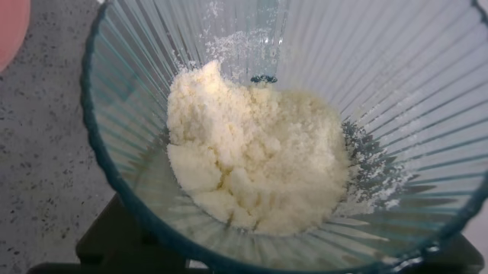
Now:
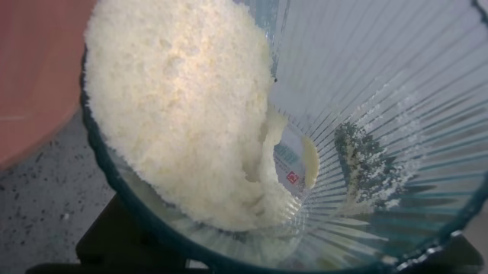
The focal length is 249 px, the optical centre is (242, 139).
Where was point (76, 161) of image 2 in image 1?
[20, 168]
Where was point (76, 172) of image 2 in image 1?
[17, 179]
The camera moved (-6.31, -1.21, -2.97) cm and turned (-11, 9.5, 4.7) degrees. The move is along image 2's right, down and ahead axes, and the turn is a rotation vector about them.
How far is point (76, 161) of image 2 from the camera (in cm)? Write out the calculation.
Match in image 1: (20, 168)
Lens distortion: small
Corrected for the turn = (20, 168) rotated by (11, -9.5, -4.7) degrees = (-62, 144)
Disparity in x = -62 − 76 = -138 px
Pixels from centre = -62 − 242 = -304 px
Depth = (focal length × move right − pixels from centre × move ahead) ÷ disparity = (249 × (-6.31) − (-304) × (-2.97)) ÷ (-138) = (-1571.19 − 902.88) ÷ (-138) = -2474.07 ÷ (-138) = 17.9 cm
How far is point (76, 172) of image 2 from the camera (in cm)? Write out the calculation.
Match in image 1: (17, 179)
Lens distortion: small
Corrected for the turn = (17, 179) rotated by (11, -9.5, -4.7) degrees = (-62, 157)
Disparity in x = -62 − 76 = -138 px
Pixels from centre = -62 − 242 = -304 px
Depth = (focal length × move right − pixels from centre × move ahead) ÷ disparity = (249 × (-6.31) − (-304) × (-2.97)) ÷ (-138) = (-1571.19 − 902.88) ÷ (-138) = -2474.07 ÷ (-138) = 17.9 cm
